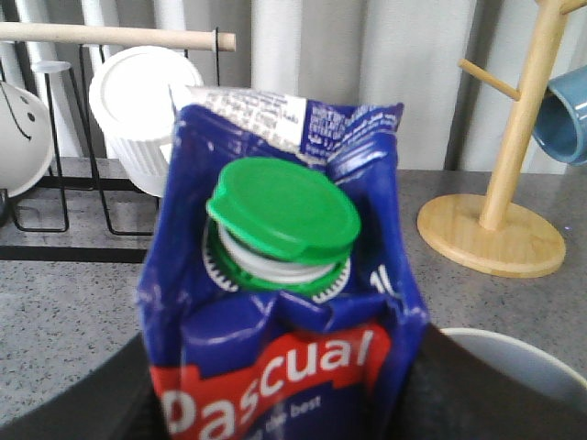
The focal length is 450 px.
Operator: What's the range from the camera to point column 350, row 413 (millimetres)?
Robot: approx. 89mm
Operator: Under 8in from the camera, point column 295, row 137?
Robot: yes
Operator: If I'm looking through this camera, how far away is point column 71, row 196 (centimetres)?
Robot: approx. 46.8cm
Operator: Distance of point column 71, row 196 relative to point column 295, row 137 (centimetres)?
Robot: approx. 43.5cm
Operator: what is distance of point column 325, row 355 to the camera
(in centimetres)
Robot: approx. 7.9cm
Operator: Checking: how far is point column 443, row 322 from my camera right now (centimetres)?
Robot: approx. 33.8cm
